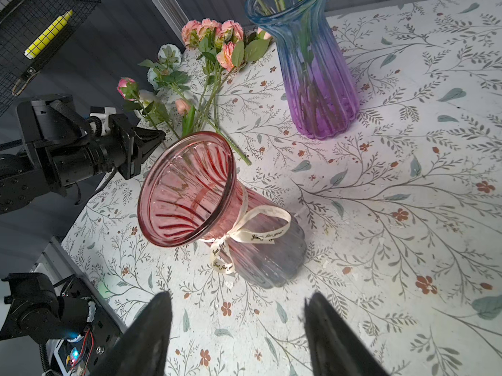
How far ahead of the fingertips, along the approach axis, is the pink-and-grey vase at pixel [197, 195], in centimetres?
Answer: around 15.5 cm
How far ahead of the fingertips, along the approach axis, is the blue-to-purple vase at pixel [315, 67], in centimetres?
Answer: around 26.4 cm
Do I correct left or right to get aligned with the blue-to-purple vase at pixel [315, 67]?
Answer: right
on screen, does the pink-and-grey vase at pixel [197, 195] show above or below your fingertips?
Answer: above
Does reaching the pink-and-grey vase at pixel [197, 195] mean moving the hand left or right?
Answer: left
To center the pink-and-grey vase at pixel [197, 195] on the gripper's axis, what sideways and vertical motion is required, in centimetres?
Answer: left by 4.1 cm; down by 5.3 cm
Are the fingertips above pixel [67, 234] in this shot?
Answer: no
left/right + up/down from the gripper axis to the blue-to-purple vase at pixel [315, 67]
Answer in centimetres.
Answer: right by 9.9 cm; up by 5.3 cm
